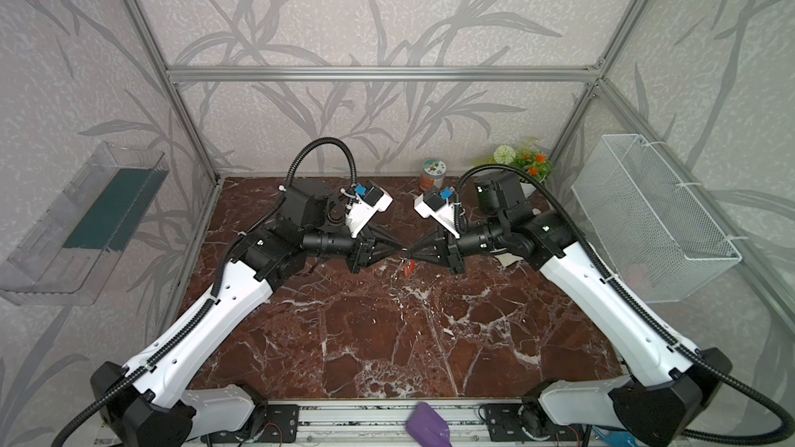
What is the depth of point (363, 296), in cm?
94.9
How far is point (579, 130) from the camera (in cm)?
109.9
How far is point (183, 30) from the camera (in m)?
0.895
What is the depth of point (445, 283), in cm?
97.6
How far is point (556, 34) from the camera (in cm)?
91.3
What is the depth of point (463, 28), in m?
0.905
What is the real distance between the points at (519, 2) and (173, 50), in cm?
90.0
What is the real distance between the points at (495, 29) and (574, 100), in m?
0.363
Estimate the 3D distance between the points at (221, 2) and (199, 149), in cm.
47.4
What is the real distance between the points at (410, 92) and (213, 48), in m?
0.559
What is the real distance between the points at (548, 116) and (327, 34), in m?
0.728
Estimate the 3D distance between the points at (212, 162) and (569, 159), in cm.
122.1
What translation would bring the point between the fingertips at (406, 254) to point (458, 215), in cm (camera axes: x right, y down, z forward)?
7.6, -7.5, -7.4
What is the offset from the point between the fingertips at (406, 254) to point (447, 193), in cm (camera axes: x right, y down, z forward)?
5.9, -11.2, -7.6
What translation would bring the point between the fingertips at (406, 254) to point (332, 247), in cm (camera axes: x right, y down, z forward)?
-13.1, -2.3, -8.3
